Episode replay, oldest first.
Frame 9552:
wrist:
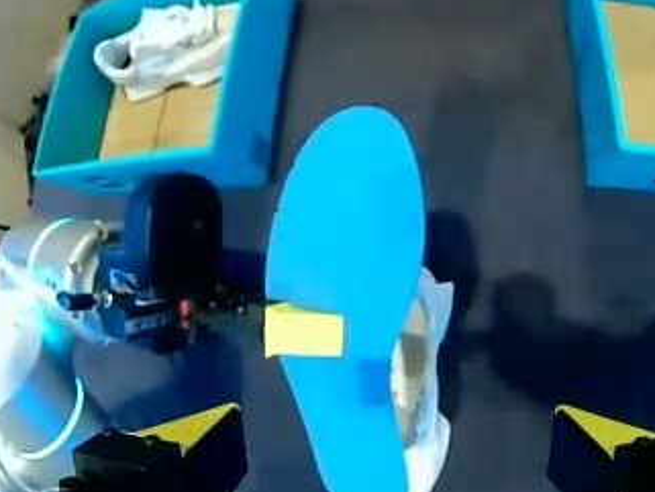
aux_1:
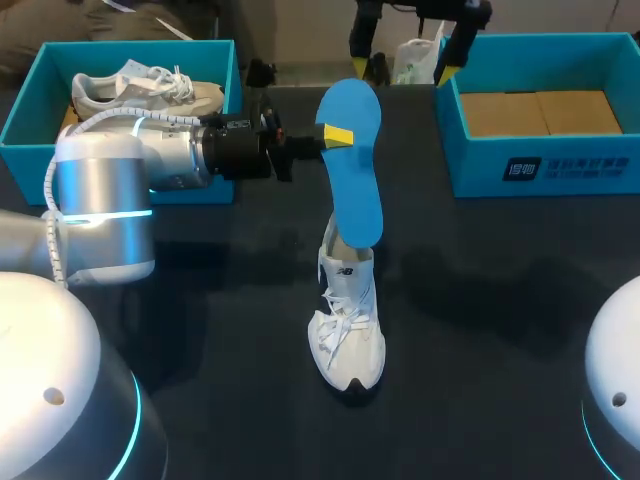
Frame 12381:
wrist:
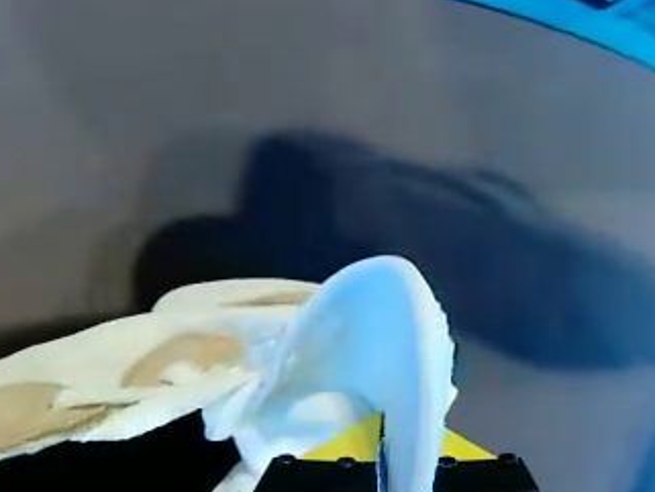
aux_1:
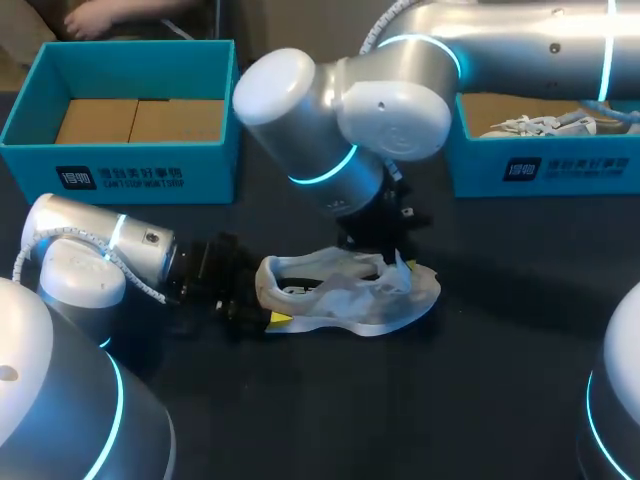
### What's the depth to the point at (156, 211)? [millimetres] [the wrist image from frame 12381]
180 millimetres.

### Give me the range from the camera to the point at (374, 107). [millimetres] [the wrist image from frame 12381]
221 millimetres.

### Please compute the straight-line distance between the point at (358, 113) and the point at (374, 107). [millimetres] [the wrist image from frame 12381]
11 millimetres.

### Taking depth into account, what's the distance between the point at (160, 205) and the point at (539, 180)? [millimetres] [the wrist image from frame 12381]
229 millimetres.

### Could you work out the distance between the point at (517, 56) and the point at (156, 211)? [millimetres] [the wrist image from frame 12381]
255 millimetres.

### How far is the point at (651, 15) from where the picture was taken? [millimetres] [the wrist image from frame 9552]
422 millimetres.

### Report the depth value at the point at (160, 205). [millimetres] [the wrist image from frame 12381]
181 millimetres.

